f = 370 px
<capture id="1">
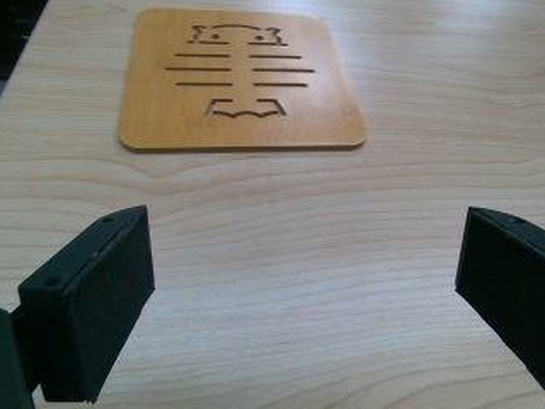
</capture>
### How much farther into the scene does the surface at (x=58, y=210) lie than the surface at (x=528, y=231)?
How much farther the surface at (x=58, y=210) is than the surface at (x=528, y=231) from the camera: 0.092 metres.

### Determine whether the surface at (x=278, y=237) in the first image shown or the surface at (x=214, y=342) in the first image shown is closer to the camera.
Depth-wise, of the surface at (x=278, y=237) in the first image shown and the surface at (x=214, y=342) in the first image shown, the nearer is the surface at (x=214, y=342) in the first image shown.

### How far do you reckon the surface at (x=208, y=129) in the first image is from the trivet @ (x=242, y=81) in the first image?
A string stretched from the surface at (x=208, y=129) in the first image to the trivet @ (x=242, y=81) in the first image would measure 0.048 metres.

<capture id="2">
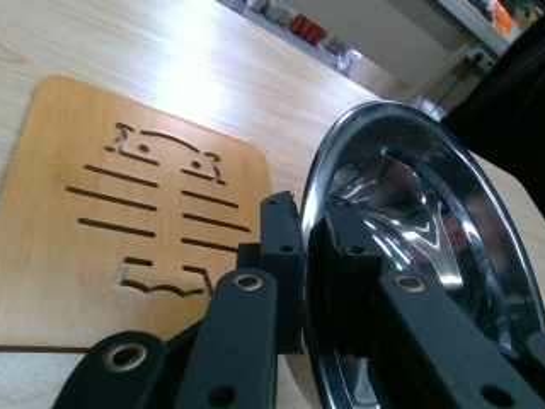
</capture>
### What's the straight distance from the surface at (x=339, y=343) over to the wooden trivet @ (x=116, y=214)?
A string stretched from the surface at (x=339, y=343) to the wooden trivet @ (x=116, y=214) would measure 0.128 metres.

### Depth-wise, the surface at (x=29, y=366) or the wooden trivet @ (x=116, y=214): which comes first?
Of the surface at (x=29, y=366) and the wooden trivet @ (x=116, y=214), the shallower in depth is the surface at (x=29, y=366).

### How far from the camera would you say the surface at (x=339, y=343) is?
The distance between the lens and the surface at (x=339, y=343) is 0.083 metres.

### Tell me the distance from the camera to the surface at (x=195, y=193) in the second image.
The distance between the lens and the surface at (x=195, y=193) in the second image is 0.206 metres.

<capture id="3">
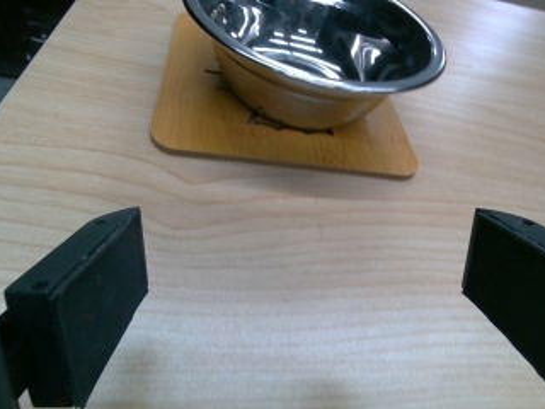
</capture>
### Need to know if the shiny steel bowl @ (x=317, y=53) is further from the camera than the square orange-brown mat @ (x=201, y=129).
Yes.

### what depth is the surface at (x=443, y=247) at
By my estimate, the surface at (x=443, y=247) is 0.171 metres from the camera.

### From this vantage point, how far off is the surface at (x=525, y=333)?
Relative to the camera, the surface at (x=525, y=333) sits at a depth of 0.079 metres.

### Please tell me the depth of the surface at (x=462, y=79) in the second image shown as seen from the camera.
Measured from the camera, the surface at (x=462, y=79) in the second image shown is 1.858 metres away.

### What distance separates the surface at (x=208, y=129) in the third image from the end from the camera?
The distance from the camera to the surface at (x=208, y=129) in the third image from the end comes out to 0.206 metres.

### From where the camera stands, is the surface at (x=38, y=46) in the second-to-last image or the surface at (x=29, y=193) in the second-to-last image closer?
Out of the surface at (x=38, y=46) in the second-to-last image and the surface at (x=29, y=193) in the second-to-last image, closest to the camera is the surface at (x=29, y=193) in the second-to-last image.

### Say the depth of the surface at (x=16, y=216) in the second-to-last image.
The surface at (x=16, y=216) in the second-to-last image is at a depth of 0.146 metres.

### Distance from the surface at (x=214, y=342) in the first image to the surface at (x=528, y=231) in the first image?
The surface at (x=214, y=342) in the first image lies at a distance from the surface at (x=528, y=231) in the first image of about 0.113 metres.

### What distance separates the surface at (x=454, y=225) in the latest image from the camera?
The surface at (x=454, y=225) in the latest image lies at roughly 0.181 metres from the camera.

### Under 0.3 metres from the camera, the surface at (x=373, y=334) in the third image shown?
Yes.

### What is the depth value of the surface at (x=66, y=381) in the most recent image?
Seen from the camera, the surface at (x=66, y=381) in the most recent image lies at a depth of 0.063 metres.

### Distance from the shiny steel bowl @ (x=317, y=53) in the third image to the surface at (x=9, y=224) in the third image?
A string stretched from the surface at (x=9, y=224) in the third image to the shiny steel bowl @ (x=317, y=53) in the third image would measure 0.193 metres.

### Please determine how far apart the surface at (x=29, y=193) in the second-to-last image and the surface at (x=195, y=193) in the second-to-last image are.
The distance from the surface at (x=29, y=193) in the second-to-last image to the surface at (x=195, y=193) in the second-to-last image is 0.079 metres.

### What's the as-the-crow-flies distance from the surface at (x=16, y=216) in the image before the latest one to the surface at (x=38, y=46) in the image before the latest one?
Between the surface at (x=16, y=216) in the image before the latest one and the surface at (x=38, y=46) in the image before the latest one, the distance is 0.114 metres.

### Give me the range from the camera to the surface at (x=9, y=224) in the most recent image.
Measured from the camera, the surface at (x=9, y=224) in the most recent image is 0.134 metres away.

